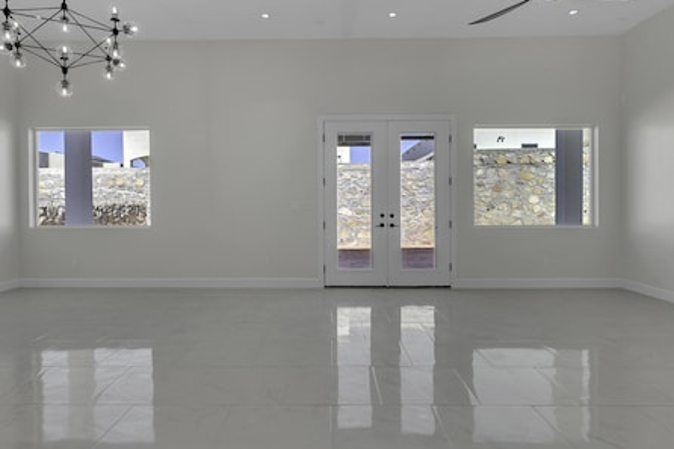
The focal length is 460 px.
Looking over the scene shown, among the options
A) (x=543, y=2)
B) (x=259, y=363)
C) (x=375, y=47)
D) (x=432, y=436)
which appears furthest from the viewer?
(x=375, y=47)

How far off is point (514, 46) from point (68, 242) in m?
7.21

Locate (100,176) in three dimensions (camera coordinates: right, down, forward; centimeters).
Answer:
(-360, -74, 691)

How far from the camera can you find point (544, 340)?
13.7ft

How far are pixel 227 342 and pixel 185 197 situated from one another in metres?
3.33

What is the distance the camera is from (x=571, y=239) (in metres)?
6.87

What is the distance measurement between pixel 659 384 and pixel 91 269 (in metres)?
6.87

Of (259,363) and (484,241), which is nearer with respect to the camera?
(259,363)

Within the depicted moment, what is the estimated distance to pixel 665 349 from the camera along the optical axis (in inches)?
155

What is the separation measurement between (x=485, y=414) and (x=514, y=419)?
0.15 meters

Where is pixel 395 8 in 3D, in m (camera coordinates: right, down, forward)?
(0.72, -2.69, 5.66)

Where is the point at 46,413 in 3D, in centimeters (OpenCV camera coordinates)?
(-167, 108, 264)

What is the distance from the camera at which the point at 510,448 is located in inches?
90.3

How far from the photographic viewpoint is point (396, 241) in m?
6.90

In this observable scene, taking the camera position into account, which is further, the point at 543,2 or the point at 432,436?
the point at 543,2

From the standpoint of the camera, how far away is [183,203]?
6809mm

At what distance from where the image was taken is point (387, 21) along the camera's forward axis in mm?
6087

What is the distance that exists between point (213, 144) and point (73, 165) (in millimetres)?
2219

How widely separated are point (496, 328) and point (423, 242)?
247cm

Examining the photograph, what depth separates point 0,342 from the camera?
4046 millimetres

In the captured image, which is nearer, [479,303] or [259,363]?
[259,363]

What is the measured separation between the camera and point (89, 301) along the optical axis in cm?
582

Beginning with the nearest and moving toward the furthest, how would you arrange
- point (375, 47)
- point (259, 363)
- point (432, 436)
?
point (432, 436) < point (259, 363) < point (375, 47)
